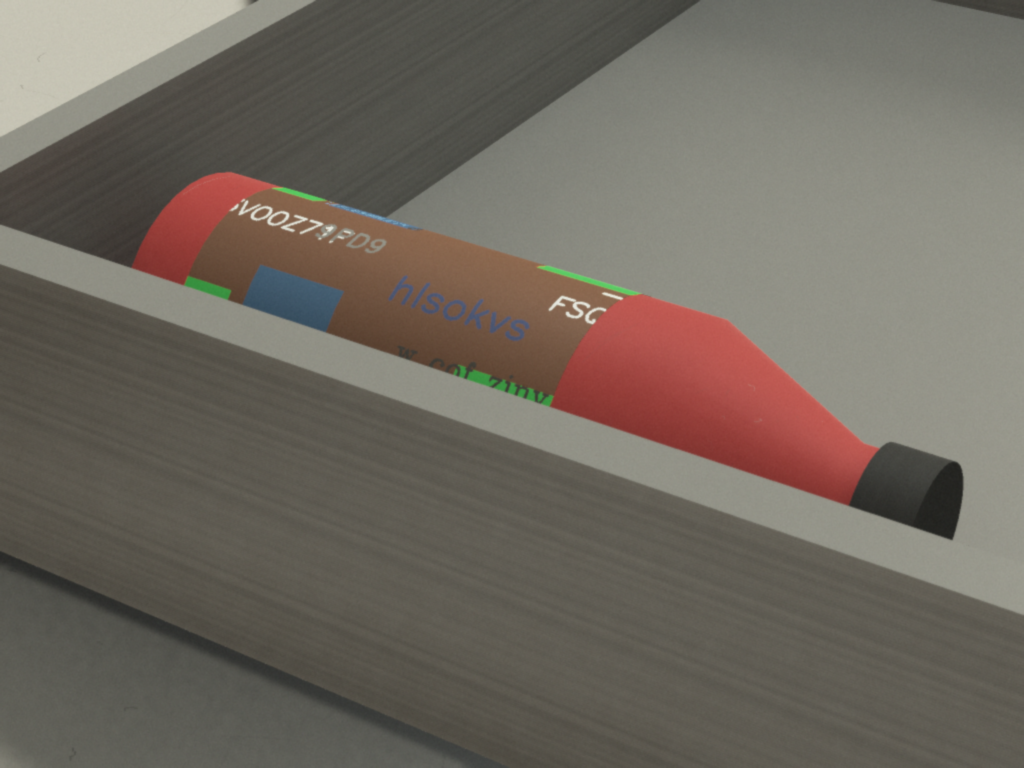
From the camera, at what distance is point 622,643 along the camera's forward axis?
38.0 centimetres

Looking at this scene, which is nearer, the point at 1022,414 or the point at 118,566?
the point at 118,566

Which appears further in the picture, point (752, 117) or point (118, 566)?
point (752, 117)

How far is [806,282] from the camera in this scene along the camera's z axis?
0.563m

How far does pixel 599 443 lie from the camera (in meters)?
0.370

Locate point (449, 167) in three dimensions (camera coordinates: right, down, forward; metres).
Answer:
(-0.018, -0.061, 0.617)

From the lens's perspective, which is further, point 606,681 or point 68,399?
point 68,399

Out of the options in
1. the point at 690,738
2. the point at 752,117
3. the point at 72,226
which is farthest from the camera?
the point at 752,117

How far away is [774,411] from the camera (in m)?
0.423

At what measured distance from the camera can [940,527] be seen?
1.389 ft

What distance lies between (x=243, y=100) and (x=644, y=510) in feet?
0.675

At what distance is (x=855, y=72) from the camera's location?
2.214 ft

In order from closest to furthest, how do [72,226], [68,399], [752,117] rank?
[68,399] < [72,226] < [752,117]

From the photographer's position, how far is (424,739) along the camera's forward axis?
422 millimetres

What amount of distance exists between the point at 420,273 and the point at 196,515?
0.228 ft

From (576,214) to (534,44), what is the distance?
2.72 inches

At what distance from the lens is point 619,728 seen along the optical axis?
39.0 cm

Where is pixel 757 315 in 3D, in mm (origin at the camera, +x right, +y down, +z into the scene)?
(62, -17, 549)

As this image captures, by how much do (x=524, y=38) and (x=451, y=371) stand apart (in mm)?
218

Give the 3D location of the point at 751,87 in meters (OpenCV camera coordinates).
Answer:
(0.073, -0.091, 0.666)

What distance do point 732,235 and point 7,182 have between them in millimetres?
207

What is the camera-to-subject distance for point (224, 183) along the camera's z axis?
1.599 feet

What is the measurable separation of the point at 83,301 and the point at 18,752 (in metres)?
0.088
